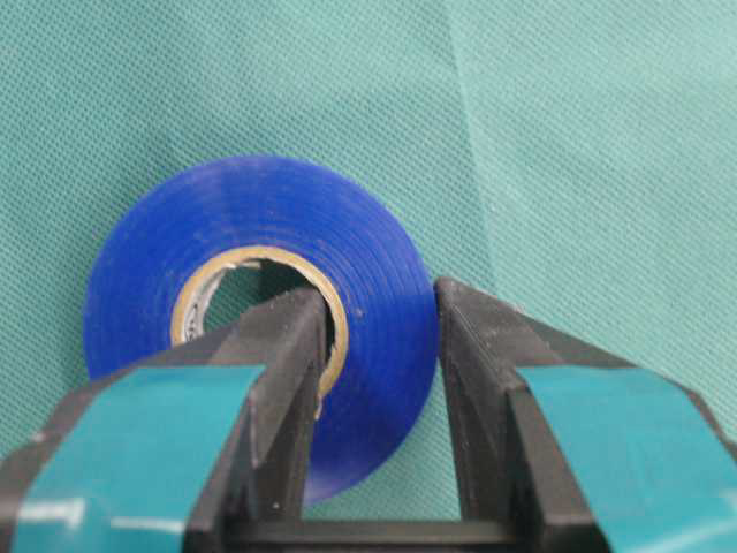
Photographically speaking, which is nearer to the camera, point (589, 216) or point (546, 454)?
point (546, 454)

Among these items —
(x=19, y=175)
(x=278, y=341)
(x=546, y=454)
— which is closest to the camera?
(x=546, y=454)

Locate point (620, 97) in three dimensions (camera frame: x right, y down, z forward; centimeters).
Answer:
(5.7, -3.8, 15.9)

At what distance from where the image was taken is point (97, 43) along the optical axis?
16.3 centimetres

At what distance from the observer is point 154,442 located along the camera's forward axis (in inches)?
3.25

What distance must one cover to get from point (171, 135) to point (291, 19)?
37 mm

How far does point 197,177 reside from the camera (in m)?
0.142

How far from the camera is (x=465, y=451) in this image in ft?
0.426

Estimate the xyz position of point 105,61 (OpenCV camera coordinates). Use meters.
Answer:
(-0.056, -0.047, 0.163)

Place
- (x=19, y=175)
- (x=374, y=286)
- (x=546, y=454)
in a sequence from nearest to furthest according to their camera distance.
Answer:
(x=546, y=454)
(x=374, y=286)
(x=19, y=175)

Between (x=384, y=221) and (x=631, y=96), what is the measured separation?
2.50 inches

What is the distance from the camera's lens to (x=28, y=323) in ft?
0.546

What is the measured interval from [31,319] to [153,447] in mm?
100

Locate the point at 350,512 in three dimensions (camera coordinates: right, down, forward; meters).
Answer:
(-0.001, 0.055, 0.166)

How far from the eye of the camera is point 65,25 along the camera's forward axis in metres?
0.163

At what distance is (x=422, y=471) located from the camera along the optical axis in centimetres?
16.5

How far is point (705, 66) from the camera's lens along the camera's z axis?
0.157 m

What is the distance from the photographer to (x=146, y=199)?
0.142 metres

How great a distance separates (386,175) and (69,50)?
76 millimetres

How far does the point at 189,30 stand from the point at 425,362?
89 millimetres

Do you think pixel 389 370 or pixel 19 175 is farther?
pixel 19 175

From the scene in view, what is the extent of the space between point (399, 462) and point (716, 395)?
7.2 cm
